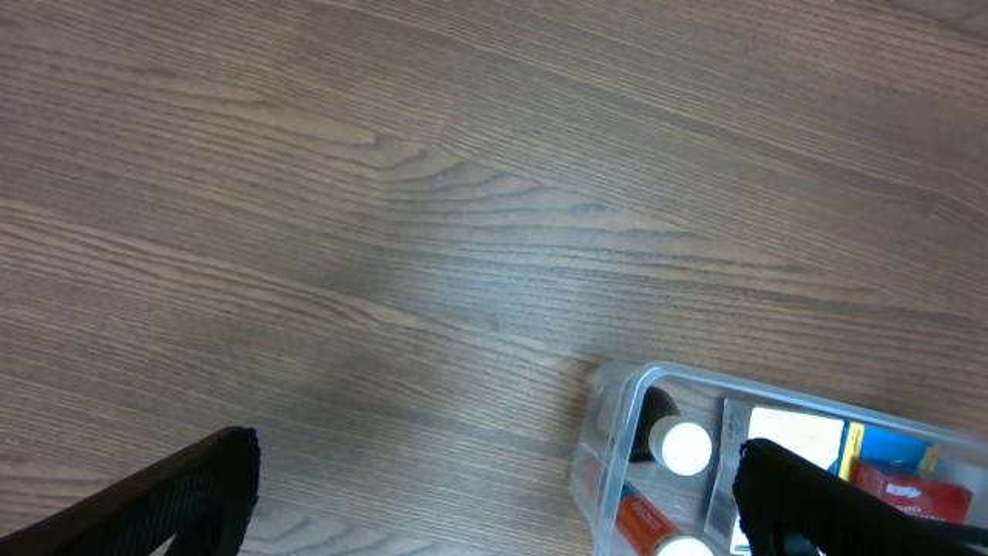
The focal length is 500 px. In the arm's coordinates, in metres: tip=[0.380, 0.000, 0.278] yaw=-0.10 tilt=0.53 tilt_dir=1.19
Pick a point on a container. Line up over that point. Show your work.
Container: pixel (695, 501)
Spot straight below the gripper: (432, 344)
Gap right in the image ≈ 0.213 m
Gap up in the image ≈ -0.128 m
Image right, in the arm's axes = (cos(yaw), sin(yaw)) = (cos(-0.10), sin(-0.10)) = (0.995, -0.100)
Image up, in the arm's axes = (-sin(yaw), cos(yaw)) = (0.100, 0.995)
Move = gap right · image right + gap up · image up = 0.213 · (0.995, -0.100) + (-0.128) · (0.100, 0.995) = (0.199, -0.149) m
Target = tip + move = (0.380, 0.000) + (0.199, -0.149) = (0.579, -0.149) m
Length of the move = √(0.199² + (-0.149)²) = 0.249 m
Lined up to begin with (within 0.02 m)? 0.249 ≥ 0.02, so no
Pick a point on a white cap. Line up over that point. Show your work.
White cap: pixel (681, 445)
Spot straight below the gripper: (432, 344)
Gap right in the image ≈ 0.135 m
Gap up in the image ≈ -0.049 m
Image right, in the arm's axes = (cos(yaw), sin(yaw)) = (cos(-0.10), sin(-0.10)) = (0.995, -0.100)
Image up, in the arm's axes = (-sin(yaw), cos(yaw)) = (0.100, 0.995)
Move = gap right · image right + gap up · image up = 0.135 · (0.995, -0.100) + (-0.049) · (0.100, 0.995) = (0.129, -0.062) m
Target = tip + move = (0.380, 0.000) + (0.129, -0.062) = (0.509, -0.062) m
Length of the move = √(0.129² + (-0.062)²) = 0.143 m
Lined up to begin with (within 0.02 m)? 0.143 ≥ 0.02, so no
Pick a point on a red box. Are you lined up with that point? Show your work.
Red box: pixel (928, 499)
Spot straight below the gripper: (432, 344)
Gap right in the image ≈ 0.354 m
Gap up in the image ≈ -0.108 m
Image right, in the arm's axes = (cos(yaw), sin(yaw)) = (cos(-0.10), sin(-0.10)) = (0.995, -0.100)
Image up, in the arm's axes = (-sin(yaw), cos(yaw)) = (0.100, 0.995)
Move = gap right · image right + gap up · image up = 0.354 · (0.995, -0.100) + (-0.108) · (0.100, 0.995) = (0.341, -0.143) m
Target = tip + move = (0.380, 0.000) + (0.341, -0.143) = (0.721, -0.143) m
Length of the move = √(0.341² + (-0.143)²) = 0.370 m
Lined up (within 0.02 m)? 0.370 ≥ 0.02, so no
